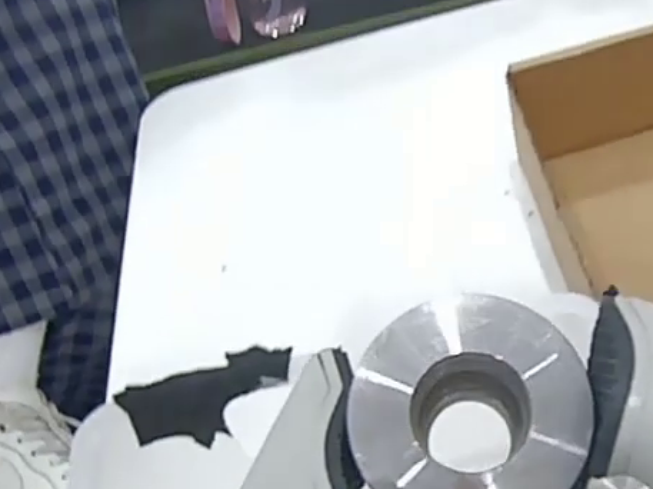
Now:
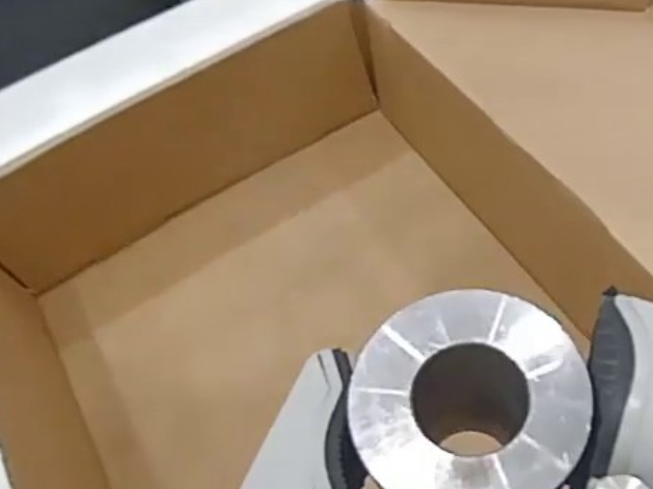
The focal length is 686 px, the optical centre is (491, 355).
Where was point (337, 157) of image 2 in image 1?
out of view
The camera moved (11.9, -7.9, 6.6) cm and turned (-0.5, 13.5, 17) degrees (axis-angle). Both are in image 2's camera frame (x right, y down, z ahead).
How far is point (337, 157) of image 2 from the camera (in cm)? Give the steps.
In image 1: out of view, so can't triangulate
Estimated depth ~ 36.2 cm
